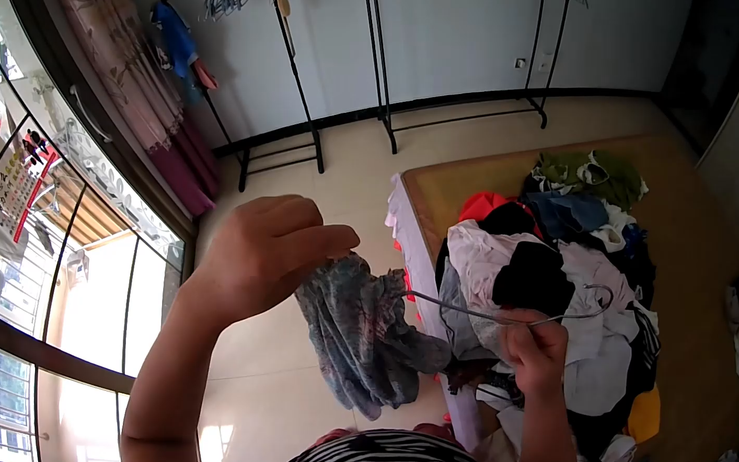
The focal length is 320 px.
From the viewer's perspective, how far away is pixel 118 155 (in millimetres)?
1072

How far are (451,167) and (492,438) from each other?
36.05 inches

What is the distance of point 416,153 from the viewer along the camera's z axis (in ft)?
6.450

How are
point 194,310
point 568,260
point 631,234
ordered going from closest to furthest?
1. point 194,310
2. point 568,260
3. point 631,234

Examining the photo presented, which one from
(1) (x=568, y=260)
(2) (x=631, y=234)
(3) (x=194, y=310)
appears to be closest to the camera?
(3) (x=194, y=310)

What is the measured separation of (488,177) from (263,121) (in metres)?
1.482

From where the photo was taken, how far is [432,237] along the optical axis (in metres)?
1.019

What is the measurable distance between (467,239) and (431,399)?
0.809 m

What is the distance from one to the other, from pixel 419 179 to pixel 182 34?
1.304 meters

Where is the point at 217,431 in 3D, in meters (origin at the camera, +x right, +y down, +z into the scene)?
(-0.702, 0.933, 1.163)

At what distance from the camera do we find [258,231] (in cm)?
20.8

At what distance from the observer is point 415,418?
3.983ft

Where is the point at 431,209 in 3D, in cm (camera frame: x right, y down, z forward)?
(21.0, -7.4, 107.1)

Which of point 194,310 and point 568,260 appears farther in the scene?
point 568,260

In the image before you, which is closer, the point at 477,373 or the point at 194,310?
the point at 194,310

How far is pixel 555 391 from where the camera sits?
27.1 centimetres

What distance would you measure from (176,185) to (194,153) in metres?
0.243

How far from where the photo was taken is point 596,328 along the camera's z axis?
628 millimetres

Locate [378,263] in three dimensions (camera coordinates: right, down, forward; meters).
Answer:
(0.039, 0.136, 1.358)

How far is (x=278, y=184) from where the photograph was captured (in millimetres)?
1868

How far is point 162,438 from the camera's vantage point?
221 mm

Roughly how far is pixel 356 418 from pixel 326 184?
124.4 centimetres
